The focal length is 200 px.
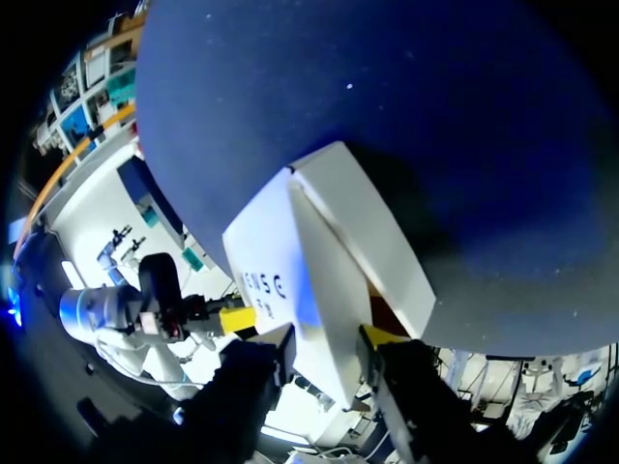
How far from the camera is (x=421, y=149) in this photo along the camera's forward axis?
8.3 cm

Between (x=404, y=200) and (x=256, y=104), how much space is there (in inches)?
4.81

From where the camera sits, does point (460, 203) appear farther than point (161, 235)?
No

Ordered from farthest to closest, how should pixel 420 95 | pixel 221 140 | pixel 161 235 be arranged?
pixel 161 235 > pixel 221 140 > pixel 420 95

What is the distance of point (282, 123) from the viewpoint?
0.381 feet

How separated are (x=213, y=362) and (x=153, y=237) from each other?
2.17 m

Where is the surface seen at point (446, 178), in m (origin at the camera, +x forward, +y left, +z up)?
(0.084, -0.062, 0.035)

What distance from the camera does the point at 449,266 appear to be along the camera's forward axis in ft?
0.39

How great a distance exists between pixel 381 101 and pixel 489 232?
90 millimetres

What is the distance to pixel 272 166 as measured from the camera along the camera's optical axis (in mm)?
153

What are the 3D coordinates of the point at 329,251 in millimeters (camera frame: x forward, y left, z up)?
(98, -3, -2)

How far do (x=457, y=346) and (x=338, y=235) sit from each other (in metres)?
0.21

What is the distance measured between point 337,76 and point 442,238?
0.362ft

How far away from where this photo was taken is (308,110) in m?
0.10

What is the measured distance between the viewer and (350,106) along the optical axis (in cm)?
8.6

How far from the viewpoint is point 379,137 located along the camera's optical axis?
0.299 ft

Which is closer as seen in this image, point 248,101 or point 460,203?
point 460,203

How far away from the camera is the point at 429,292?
0.13 m

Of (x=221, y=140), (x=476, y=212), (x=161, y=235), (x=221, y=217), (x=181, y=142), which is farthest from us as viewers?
(x=161, y=235)

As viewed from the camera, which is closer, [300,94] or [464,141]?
[464,141]

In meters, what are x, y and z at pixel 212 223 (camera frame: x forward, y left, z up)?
(0.370, 0.229, 0.050)

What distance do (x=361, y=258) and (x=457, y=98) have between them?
91 millimetres

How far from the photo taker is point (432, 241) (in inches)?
4.55
